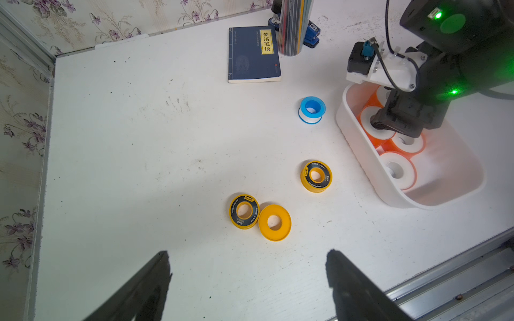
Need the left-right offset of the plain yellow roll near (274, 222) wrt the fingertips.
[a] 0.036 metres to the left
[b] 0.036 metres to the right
b
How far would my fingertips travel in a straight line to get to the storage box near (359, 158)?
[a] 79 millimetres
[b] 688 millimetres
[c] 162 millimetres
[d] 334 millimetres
d
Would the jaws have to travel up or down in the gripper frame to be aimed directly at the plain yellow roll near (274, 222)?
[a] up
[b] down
b
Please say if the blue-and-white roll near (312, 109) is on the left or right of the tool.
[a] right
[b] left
a
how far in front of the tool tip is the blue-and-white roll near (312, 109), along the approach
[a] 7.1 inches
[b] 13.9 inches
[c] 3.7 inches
b
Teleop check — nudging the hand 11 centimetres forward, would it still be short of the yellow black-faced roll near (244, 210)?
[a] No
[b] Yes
b
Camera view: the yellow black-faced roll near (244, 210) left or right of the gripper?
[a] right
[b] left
b
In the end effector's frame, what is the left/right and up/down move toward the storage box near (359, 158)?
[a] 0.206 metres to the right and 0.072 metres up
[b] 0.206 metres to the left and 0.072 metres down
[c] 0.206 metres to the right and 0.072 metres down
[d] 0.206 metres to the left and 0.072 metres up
c
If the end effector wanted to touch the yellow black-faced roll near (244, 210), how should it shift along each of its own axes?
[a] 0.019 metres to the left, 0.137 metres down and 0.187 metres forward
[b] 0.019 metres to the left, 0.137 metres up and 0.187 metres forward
a
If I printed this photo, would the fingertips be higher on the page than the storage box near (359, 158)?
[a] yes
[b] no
b
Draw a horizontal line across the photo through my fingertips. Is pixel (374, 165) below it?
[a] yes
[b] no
b
